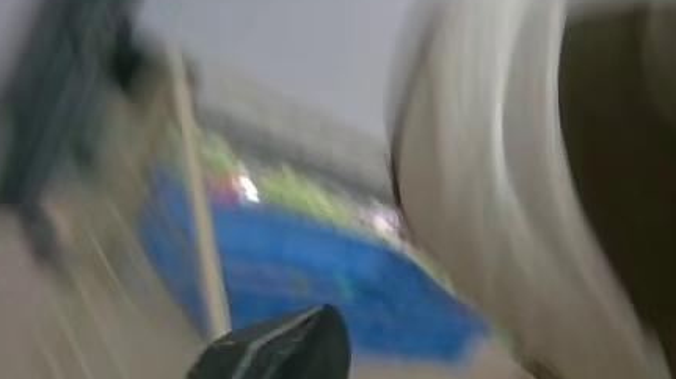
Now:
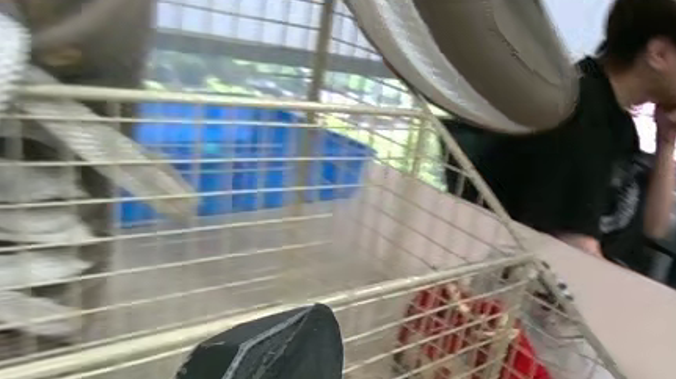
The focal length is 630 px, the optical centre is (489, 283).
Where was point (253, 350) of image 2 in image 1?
on the gripper
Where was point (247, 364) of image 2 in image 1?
on the gripper
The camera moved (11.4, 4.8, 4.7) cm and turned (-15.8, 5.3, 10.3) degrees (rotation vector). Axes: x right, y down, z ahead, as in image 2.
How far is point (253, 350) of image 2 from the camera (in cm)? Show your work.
Same point in image 1: it moves with the camera, so can't triangulate
Depth ≈ 7.3 cm
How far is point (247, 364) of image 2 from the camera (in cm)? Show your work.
Same point in image 1: it moves with the camera, so can't triangulate
Depth ≈ 7.0 cm
